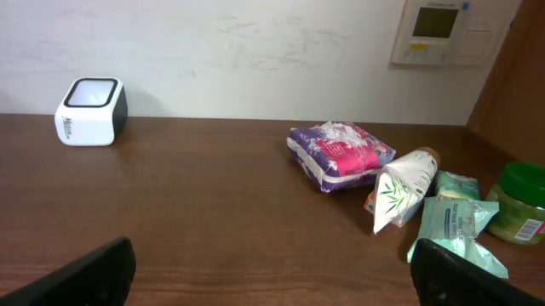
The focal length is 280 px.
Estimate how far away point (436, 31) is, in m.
0.583
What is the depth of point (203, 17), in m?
0.530
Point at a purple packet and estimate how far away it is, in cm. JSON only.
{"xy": [341, 155], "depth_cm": 38.5}
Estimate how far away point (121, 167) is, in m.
0.432
